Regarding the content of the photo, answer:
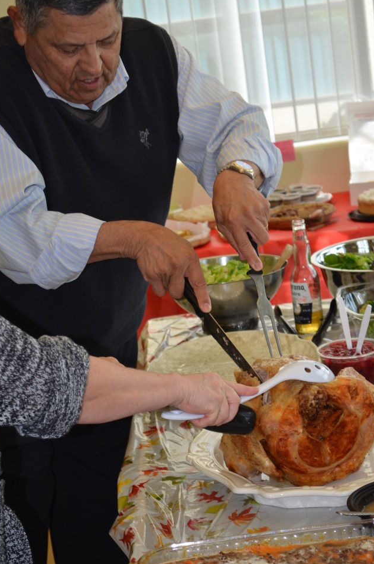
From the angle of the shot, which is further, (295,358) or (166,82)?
(166,82)

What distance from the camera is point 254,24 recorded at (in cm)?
472

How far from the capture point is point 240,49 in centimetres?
479

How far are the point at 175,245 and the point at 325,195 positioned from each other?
8.59 ft

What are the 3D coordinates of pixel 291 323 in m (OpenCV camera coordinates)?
(0.33, 0.13, 2.01)

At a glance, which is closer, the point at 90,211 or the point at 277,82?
the point at 90,211

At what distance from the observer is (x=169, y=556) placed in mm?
842

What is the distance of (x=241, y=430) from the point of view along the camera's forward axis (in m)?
1.01

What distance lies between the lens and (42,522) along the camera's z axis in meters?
1.84

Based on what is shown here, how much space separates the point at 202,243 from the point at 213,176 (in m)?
1.53

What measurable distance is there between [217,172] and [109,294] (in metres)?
0.47

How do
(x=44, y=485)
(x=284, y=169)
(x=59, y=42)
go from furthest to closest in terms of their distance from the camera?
(x=284, y=169) > (x=44, y=485) > (x=59, y=42)

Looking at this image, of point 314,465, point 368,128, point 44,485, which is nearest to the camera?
point 314,465

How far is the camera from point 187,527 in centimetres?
106

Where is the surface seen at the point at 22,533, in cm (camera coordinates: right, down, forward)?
(-27, 42, 106)

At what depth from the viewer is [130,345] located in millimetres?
2078

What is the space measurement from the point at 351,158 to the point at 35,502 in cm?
282

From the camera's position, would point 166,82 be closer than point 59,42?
No

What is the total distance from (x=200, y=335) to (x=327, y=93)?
334 centimetres

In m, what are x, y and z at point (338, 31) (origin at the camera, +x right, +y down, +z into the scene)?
(1.11, -1.84, 4.67)

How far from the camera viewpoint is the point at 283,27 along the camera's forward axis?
4711 millimetres

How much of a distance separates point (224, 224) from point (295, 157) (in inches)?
115

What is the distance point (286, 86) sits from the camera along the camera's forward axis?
15.8ft
